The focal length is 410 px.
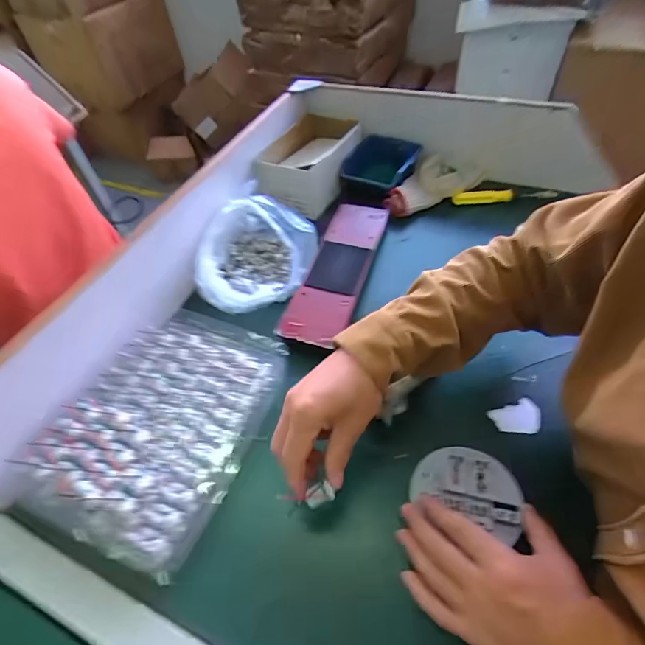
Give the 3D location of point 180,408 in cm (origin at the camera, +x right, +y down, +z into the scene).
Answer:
(-15.9, 9.6, 45.9)

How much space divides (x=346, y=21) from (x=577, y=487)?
59.79 inches

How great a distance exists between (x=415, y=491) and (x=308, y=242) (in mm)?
388

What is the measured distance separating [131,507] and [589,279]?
1.499 ft

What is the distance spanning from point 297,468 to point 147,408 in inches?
8.13

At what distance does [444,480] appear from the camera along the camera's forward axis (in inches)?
15.99

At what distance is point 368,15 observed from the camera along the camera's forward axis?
4.774 ft

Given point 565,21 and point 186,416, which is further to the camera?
point 565,21

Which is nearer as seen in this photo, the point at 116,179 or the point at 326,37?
the point at 326,37

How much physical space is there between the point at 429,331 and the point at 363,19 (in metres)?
1.51

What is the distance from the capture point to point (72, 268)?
0.72 m

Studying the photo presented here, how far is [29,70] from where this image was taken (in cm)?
100.9

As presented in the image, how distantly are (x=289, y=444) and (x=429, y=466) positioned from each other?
0.15 meters

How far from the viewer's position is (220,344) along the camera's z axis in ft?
1.67

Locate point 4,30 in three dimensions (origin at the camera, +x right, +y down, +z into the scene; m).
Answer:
(-1.534, -1.406, 1.975)

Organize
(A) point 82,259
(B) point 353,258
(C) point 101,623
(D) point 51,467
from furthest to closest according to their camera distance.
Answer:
(A) point 82,259, (B) point 353,258, (D) point 51,467, (C) point 101,623

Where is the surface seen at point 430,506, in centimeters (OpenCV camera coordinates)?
(10.2, 17.4, 38.7)

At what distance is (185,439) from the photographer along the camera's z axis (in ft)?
1.43

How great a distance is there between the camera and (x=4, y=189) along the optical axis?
2.010 feet

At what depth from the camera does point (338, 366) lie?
1.245 ft

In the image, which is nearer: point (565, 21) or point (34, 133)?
point (34, 133)

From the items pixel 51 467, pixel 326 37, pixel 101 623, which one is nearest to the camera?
pixel 101 623

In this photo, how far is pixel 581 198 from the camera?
1.273ft
